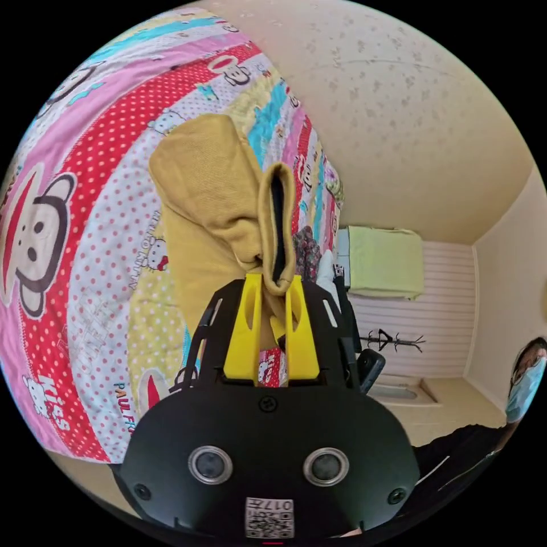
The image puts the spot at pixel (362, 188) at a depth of 168 cm.
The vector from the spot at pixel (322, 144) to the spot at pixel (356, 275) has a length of 192 cm.
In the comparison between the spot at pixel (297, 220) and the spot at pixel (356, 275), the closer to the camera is the spot at pixel (297, 220).
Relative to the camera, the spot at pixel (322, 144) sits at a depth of 125 cm.
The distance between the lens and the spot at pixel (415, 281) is 204 cm.
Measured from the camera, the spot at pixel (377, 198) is 178 cm away.
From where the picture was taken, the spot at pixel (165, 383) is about 34 cm away.
